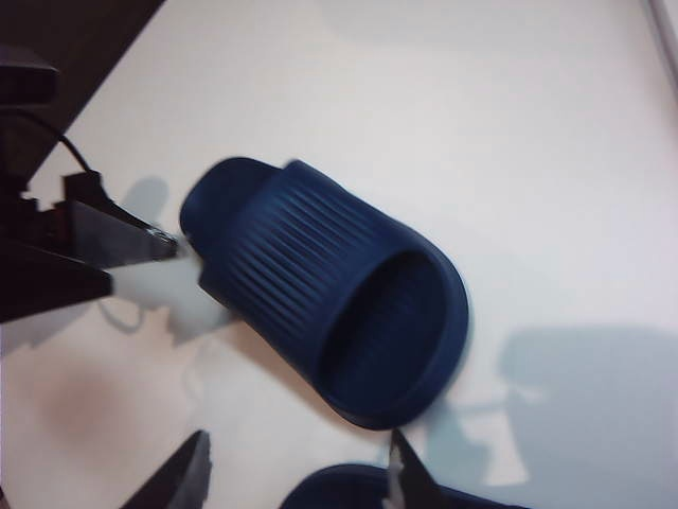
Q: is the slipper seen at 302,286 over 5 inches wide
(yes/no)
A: No
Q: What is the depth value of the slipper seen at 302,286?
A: Roughly 10.1 inches
